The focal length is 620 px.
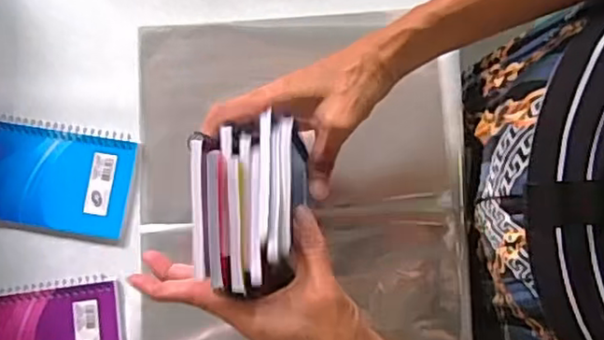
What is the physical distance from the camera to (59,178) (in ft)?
1.684

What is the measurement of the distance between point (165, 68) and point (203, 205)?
200 mm

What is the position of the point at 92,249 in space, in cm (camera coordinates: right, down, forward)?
(-17.2, 6.5, 50.7)

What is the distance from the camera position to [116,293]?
49.8 centimetres

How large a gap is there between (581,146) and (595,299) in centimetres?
8.6

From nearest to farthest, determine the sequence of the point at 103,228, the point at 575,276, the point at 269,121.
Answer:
the point at 575,276
the point at 269,121
the point at 103,228

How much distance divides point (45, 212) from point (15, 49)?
0.483 ft

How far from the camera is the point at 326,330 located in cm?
37.1

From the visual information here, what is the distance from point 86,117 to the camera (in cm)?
51.9

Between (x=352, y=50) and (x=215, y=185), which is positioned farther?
(x=352, y=50)

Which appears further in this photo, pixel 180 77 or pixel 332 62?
pixel 180 77

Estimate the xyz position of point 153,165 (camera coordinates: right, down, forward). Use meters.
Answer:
(-0.124, -0.004, 0.513)

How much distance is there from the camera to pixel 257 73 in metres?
0.529

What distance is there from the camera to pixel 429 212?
20.22 inches

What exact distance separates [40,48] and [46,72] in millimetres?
23

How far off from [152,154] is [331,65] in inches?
7.17

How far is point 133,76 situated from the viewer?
0.527 m

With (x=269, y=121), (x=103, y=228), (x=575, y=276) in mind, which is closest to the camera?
(x=575, y=276)

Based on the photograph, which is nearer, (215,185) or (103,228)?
(215,185)

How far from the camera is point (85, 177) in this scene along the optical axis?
20.17 inches

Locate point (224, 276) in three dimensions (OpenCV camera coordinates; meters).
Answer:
(-0.046, 0.063, 0.369)

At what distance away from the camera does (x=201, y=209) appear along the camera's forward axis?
1.201 ft

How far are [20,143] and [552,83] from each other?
1.357 feet
